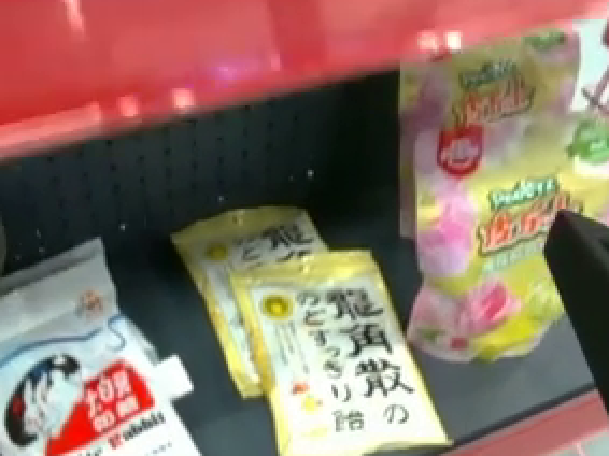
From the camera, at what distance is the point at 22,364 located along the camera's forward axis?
1.608 ft

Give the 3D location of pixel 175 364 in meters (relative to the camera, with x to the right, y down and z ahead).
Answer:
(-0.099, 0.105, 0.528)

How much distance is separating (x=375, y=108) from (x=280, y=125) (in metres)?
0.092

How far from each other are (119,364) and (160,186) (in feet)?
0.585

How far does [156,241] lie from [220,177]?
86 millimetres

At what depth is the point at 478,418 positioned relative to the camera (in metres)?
0.561

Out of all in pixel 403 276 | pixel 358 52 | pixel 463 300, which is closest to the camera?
pixel 358 52

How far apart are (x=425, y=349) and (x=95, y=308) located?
273 millimetres

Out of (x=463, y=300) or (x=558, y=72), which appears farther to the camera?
(x=558, y=72)

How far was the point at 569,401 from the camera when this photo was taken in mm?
585

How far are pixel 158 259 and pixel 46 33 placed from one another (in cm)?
48.3

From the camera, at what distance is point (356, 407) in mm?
529

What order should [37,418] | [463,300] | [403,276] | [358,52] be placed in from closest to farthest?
1. [358,52]
2. [37,418]
3. [463,300]
4. [403,276]

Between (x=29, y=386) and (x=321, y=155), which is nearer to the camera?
(x=29, y=386)

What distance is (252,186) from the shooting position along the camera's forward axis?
66.9 cm

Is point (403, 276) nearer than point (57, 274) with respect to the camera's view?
No

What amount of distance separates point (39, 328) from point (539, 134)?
39.1cm

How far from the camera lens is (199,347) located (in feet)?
1.886

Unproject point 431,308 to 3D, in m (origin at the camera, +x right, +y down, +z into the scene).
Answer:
(0.099, 0.065, 0.568)

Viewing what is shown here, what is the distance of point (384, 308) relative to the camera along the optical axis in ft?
1.964

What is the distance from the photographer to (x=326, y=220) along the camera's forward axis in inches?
27.16

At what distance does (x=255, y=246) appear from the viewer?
63.9cm

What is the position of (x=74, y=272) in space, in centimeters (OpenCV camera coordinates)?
(-18.3, 3.6, 54.4)
